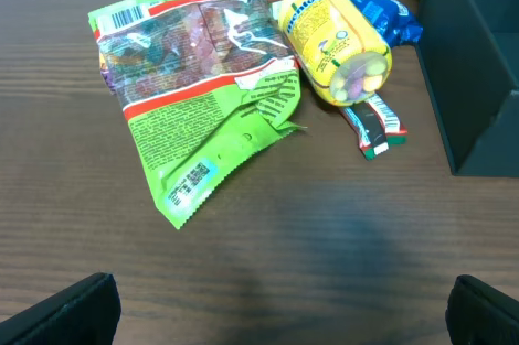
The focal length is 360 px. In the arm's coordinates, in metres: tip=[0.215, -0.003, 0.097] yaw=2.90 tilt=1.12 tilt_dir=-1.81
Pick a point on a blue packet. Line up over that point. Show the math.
Blue packet: pixel (389, 15)
Going straight down, the gripper lands: below the picture
Offset right in the picture: about 0.094 m
Offset up in the picture: about 0.260 m
Picture right, in the arm's axes = (cos(yaw), sin(yaw)) = (cos(2.90), sin(2.90)) = (-0.971, 0.239)
Picture up, in the arm's axes = (-sin(yaw), cos(yaw)) = (-0.239, -0.971)
Move = offset right * picture right + offset up * picture up = 0.094 * (-0.971, 0.239) + 0.260 * (-0.239, -0.971) = (-0.153, -0.230) m
Target = tip + move = (0.215, -0.003) + (-0.153, -0.230) = (0.062, -0.233) m
Length of the move = sqrt((-0.153)^2 + (-0.230)^2) = 0.276 m
Lined up before the move (within 0.02 m)? 0.276 >= 0.02, so no
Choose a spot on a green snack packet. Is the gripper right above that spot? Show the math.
Green snack packet: pixel (246, 133)
Going straight down, the gripper lands: below the picture
Offset right in the picture: about -0.023 m
Offset up in the picture: about 0.140 m
Picture right, in the arm's axes = (cos(yaw), sin(yaw)) = (cos(2.90), sin(2.90)) = (-0.971, 0.239)
Picture up, in the arm's axes = (-sin(yaw), cos(yaw)) = (-0.239, -0.971)
Move = offset right * picture right + offset up * picture up = -0.023 * (-0.971, 0.239) + 0.140 * (-0.239, -0.971) = (-0.011, -0.141) m
Target = tip + move = (0.215, -0.003) + (-0.011, -0.141) = (0.204, -0.144) m
Length of the move = sqrt((-0.011)^2 + (-0.141)^2) = 0.141 m
Lined up (within 0.02 m)? 0.141 >= 0.02, so no
